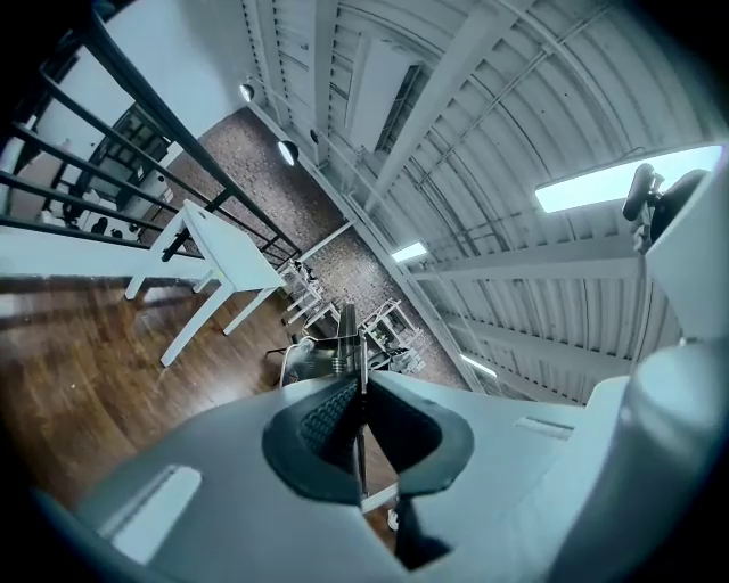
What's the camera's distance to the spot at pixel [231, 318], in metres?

1.598

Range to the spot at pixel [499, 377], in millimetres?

3489

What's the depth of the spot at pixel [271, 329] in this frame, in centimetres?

227.0

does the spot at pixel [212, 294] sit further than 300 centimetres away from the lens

No

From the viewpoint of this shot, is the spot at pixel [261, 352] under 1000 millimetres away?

No

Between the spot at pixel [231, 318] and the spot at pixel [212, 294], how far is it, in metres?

0.341

